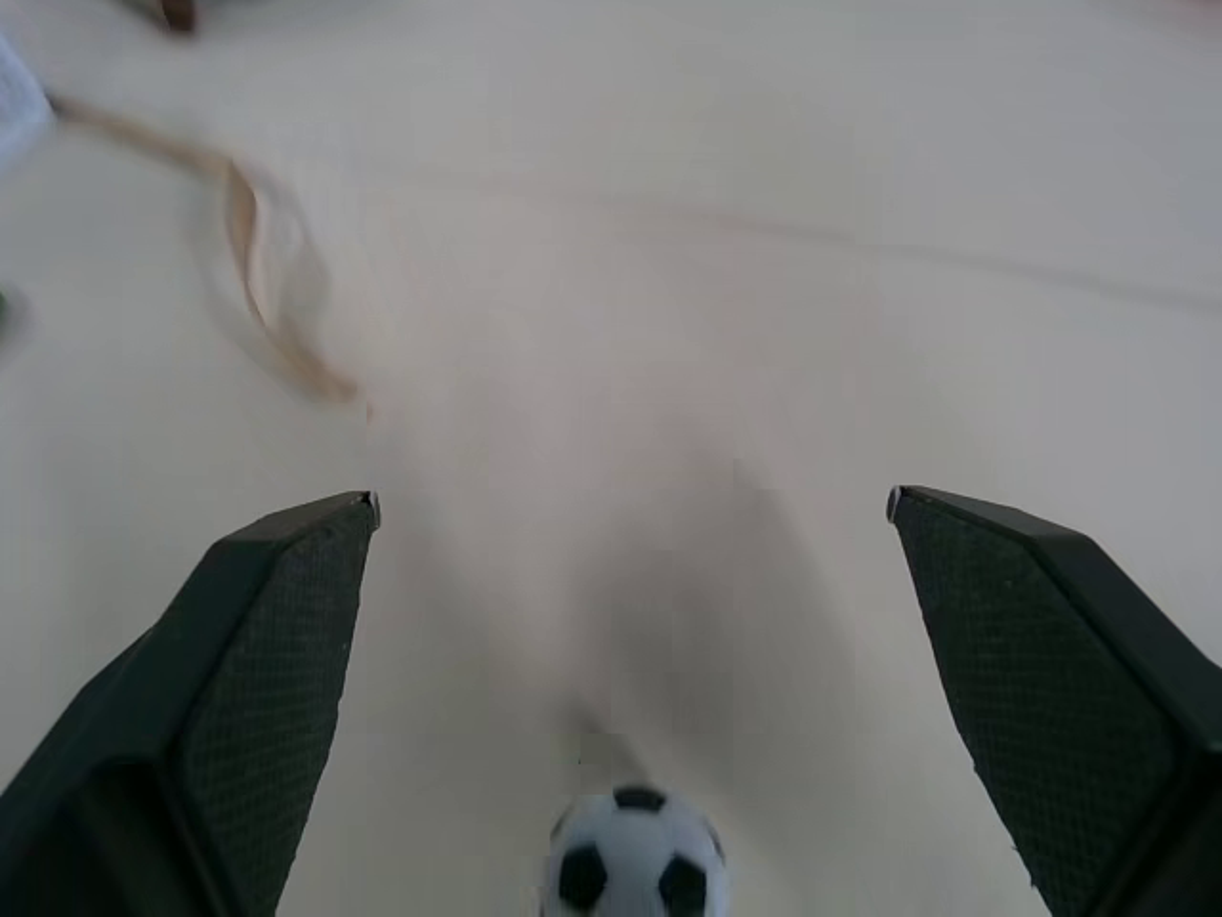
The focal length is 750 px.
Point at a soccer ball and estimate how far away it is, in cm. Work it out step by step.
Location: (638, 853)
Edges: (548, 849), (722, 849)
Apparent size = 722 - 548 = 174 px
Actual size ≈ 2.1 cm
Depth = focal length × actual size / apparent size = 750 × 2.1 / 174 = 9.1 cm
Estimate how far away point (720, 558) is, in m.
0.139
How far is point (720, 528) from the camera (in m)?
0.142
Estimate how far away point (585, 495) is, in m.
0.148
